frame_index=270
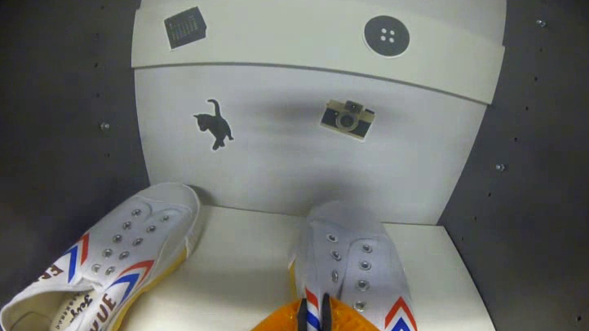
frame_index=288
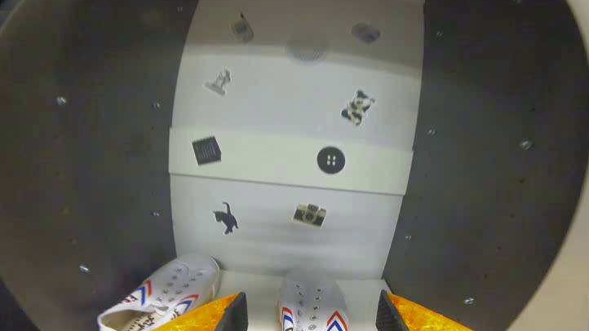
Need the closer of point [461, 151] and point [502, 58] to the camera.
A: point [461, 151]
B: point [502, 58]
B
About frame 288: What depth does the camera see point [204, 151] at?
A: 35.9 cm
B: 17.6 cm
A
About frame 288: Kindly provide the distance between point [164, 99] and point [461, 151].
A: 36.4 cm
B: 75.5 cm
A
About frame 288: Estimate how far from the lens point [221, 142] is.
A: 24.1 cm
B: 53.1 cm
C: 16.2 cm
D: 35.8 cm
D
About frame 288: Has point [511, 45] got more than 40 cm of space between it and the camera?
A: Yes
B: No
B
